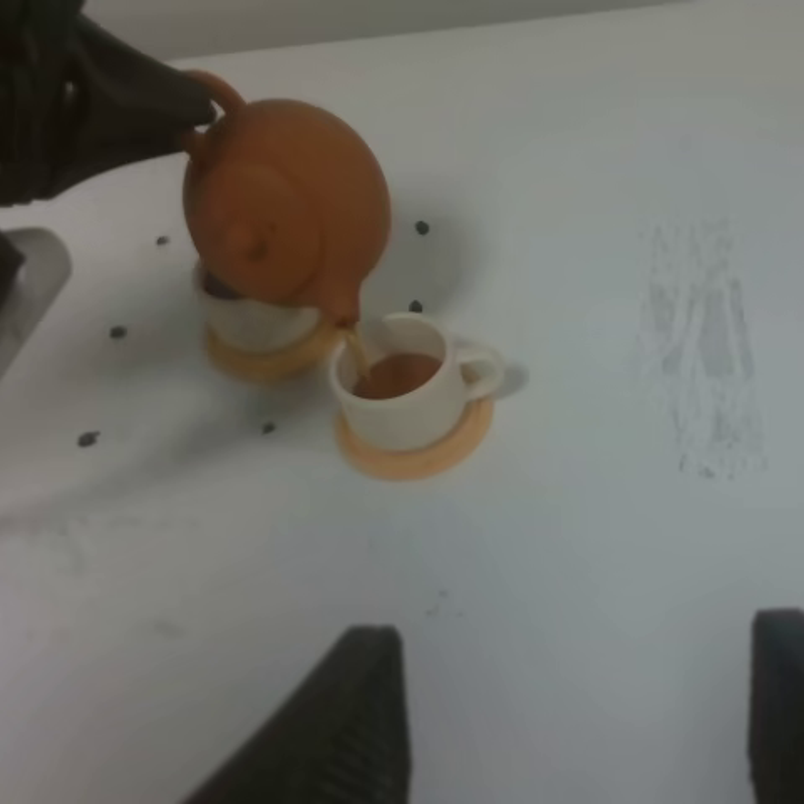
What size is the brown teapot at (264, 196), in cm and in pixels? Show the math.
Real span ≈ 7.6 cm
Edge pixels: (186, 173), (388, 233)
Span in pixels = sqrt((388 - 186)^2 + (233 - 173)^2) = 211 px
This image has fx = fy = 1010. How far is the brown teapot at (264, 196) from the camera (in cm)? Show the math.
Depth = focal length * real span / span in pixels = 1010 * 7.6 / 211 = 36.4 cm
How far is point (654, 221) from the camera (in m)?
0.54
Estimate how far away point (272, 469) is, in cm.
46.1
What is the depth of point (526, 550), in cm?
41.4
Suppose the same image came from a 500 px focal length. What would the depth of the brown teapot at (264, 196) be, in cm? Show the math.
Depth = focal length * real span / span in pixels = 500 * 7.6 / 211 = 18.0 cm
